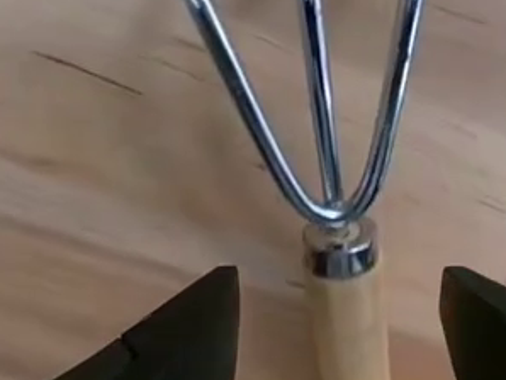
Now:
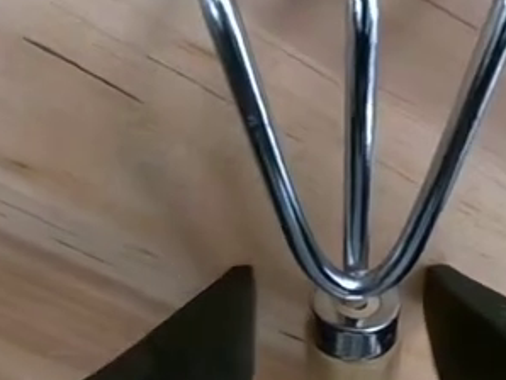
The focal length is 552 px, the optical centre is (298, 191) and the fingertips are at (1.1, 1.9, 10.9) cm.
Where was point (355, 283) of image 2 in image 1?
[336, 213]
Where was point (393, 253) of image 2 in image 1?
[361, 184]
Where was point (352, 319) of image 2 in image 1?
[339, 245]
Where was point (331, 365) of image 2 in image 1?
[327, 288]
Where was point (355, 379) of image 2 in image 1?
[348, 296]
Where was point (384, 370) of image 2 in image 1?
[369, 288]
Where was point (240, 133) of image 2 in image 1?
[223, 106]
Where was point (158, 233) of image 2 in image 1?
[167, 205]
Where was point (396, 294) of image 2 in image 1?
[370, 218]
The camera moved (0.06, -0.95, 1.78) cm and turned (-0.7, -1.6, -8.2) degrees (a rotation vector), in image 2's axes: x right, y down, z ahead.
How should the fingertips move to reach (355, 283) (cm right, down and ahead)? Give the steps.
Match in image 1: (336, 213)
Lens distortion: small
Without the rotation = (336, 213) rotated by (0.7, 1.6, 8.2) degrees = (348, 213)
Parallax in y = 213 - 283 = -70 px
Pixels from centre = 213 - 191 = 22 px
Depth = (focal length * move down - pixels from centre * move ahead) / parallax = (552 * (-0.95) - 22 * 1.78) / (-70) = (-524.4 - 39.16) / (-70) = -563.56 / (-70) = 8.1 cm
Right of the camera = (x - centre x) * depth / focal length = (355 - 298) * 8.1 / 552 = 0.8 cm
Down from the camera = (y - centre y) * depth / focal length = (283 - 191) * 8.1 / 552 = 1.3 cm
From the fingertips = (right, down, depth) - fingertips = (0.8, 1.3, 8.1) - (1.1, 1.9, 10.9) = (-0.3, -0.6, -2.8) cm
Is that point where the fingertips would close? maybe
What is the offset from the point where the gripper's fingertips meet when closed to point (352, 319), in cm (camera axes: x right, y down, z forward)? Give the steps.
Match in image 1: (339, 245)
Lens distortion: small
Without the rotation = (339, 245) rotated by (0.7, 1.6, 8.2) degrees = (347, 245)
Parallax in y = 245 - 319 = -74 px
Pixels from centre = 245 - 191 = 54 px
Depth = (focal length * move down - pixels from centre * move ahead) / parallax = (552 * (-0.95) - 54 * 1.78) / (-74) = (-524.4 - 96.12) / (-74) = -620.52 / (-74) = 8.4 cm
Right of the camera = (x - centre x) * depth / focal length = (352 - 298) * 8.4 / 552 = 0.8 cm
Down from the camera = (y - centre y) * depth / focal length = (319 - 191) * 8.4 / 552 = 1.9 cm
From the fingertips = (right, down, depth) - fingertips = (0.8, 1.9, 8.4) - (1.1, 1.9, 10.9) = (-0.3, 0.0, -2.5) cm
Is that point where the fingertips would close? yes
